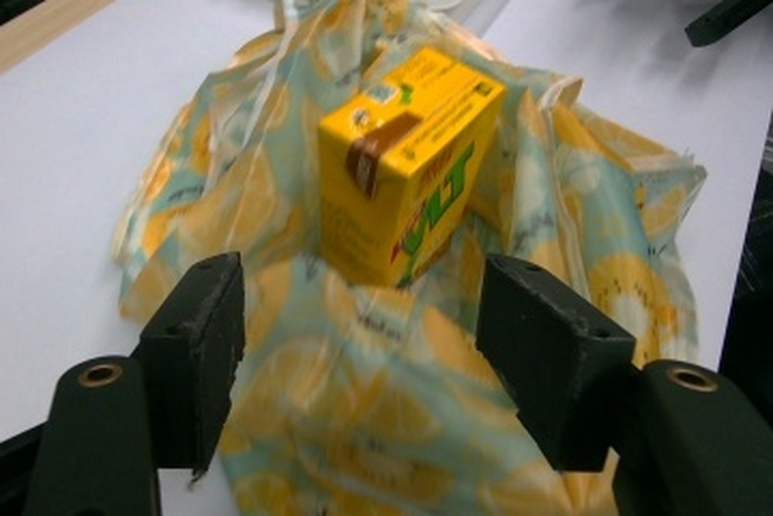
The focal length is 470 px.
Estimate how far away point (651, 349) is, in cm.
15.6
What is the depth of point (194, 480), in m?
0.191
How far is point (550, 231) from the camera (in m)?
0.175
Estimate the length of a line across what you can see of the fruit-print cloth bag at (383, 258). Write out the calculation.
Real size ~ 27.5 cm
Opposite edges: (119, 258), (679, 258)
Size in the image = 679 - 119 = 560 px
